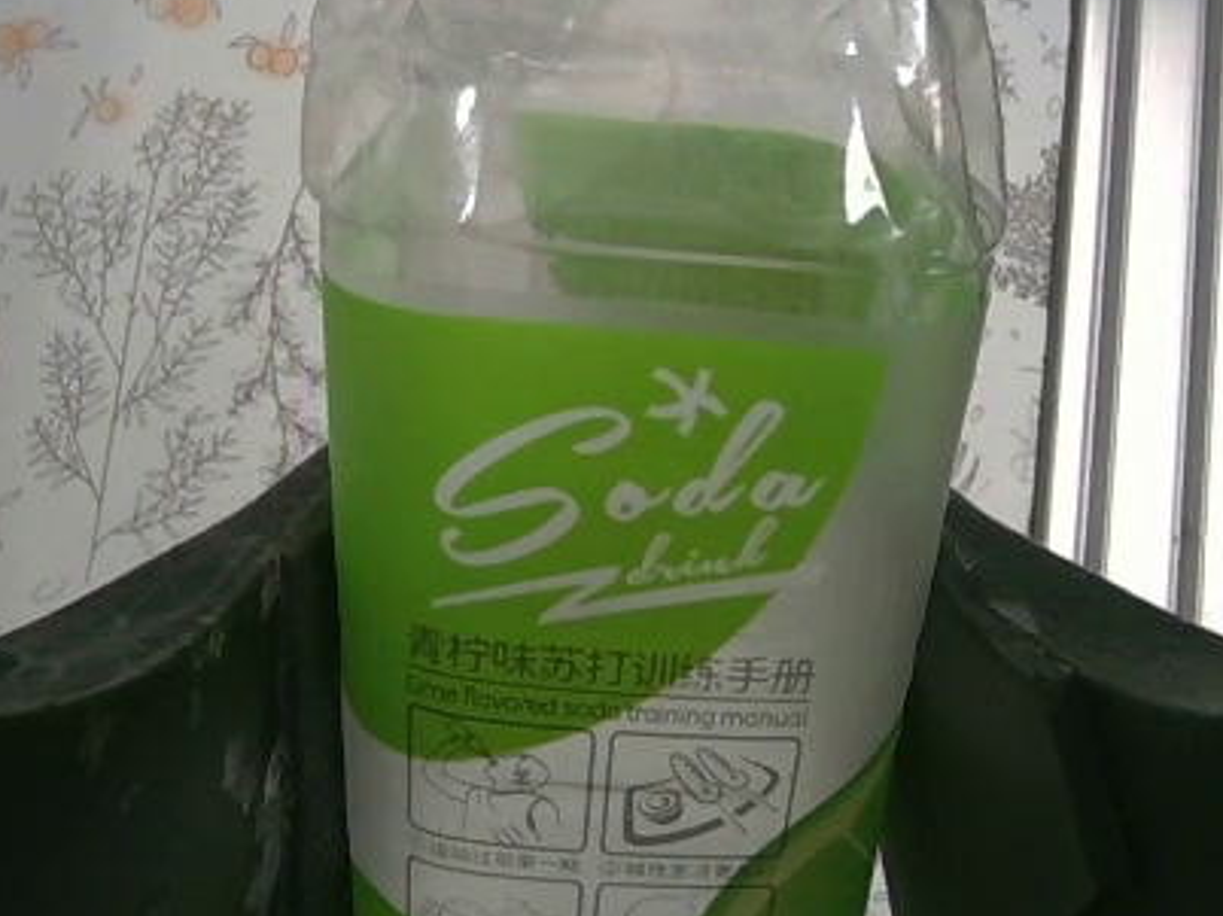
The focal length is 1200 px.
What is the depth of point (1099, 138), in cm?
38.9
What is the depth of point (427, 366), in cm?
8.5
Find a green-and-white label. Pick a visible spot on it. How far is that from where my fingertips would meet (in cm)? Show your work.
Where the fingertips would meet: pixel (619, 445), depth ≈ 14.9 cm
Green-and-white label: pixel (637, 552), depth ≈ 8.7 cm
Ahead = object depth - fingertip depth = 8.7 - 14.9 = -6.2 cm
Right of the fingertips ≈ 0.1 cm
Down from the fingertips ≈ 0.0 cm
Total distance = √(ahead² + right² + down²) = √((-6.2)² + 0.1² + 0.0²) = 6.2 cm
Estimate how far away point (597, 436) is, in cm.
8.5
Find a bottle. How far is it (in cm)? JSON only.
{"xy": [652, 111], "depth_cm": 8.8}
